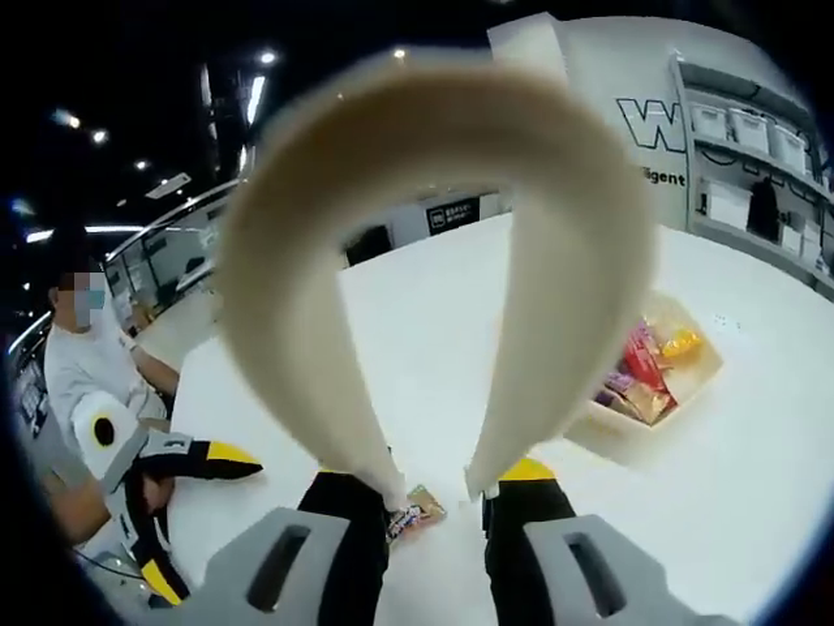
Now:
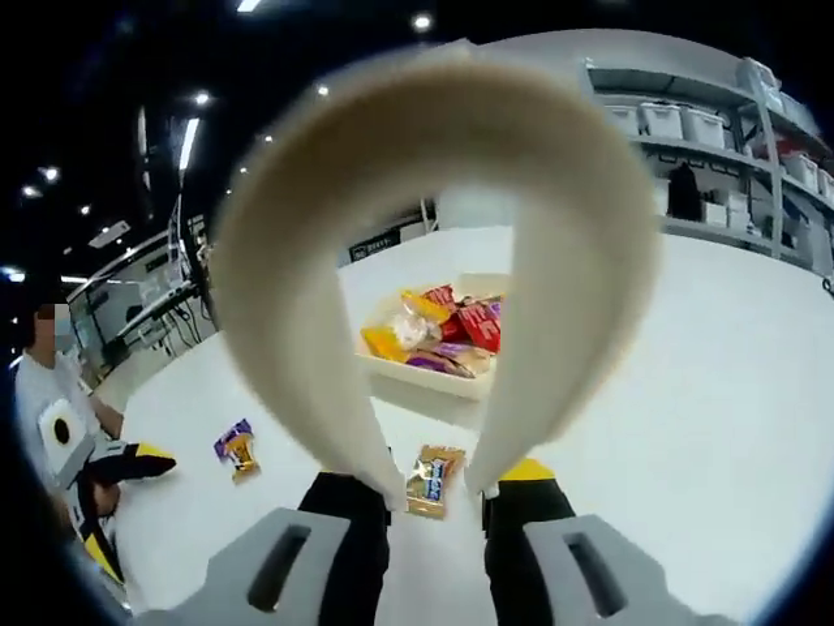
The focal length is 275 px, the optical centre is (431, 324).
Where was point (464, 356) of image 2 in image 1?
[630, 391]
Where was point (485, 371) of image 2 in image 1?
[649, 411]
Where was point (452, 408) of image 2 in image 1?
[601, 438]
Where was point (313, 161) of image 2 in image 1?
on the gripper
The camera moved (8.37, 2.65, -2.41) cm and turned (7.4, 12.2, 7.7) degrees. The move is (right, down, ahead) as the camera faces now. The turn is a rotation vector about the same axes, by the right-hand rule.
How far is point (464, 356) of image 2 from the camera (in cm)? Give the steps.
Same point in image 1: (630, 391)
Lens distortion: too large to triangulate
Depth: about 18.8 cm
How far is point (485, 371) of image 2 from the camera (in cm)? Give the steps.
Same point in image 1: (649, 411)
Lens distortion: too large to triangulate
Depth: about 17.4 cm
